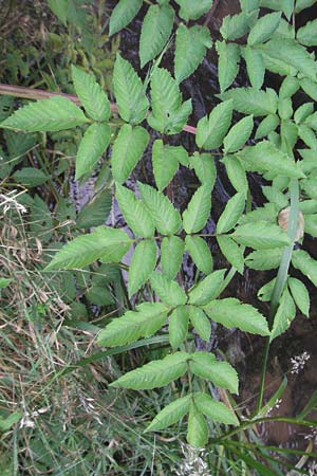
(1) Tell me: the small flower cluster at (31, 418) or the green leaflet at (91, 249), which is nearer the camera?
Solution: The green leaflet, by the look of it.
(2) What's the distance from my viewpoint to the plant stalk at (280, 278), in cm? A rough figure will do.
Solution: Close to 98 cm.
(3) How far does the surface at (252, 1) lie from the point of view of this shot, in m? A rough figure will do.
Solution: About 0.91 m.
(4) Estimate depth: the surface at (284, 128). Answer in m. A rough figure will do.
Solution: 0.99 m from the camera.
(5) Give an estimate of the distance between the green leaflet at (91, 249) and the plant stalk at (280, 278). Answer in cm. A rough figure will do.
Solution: Close to 24 cm.
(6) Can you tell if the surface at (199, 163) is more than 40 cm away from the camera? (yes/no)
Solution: yes
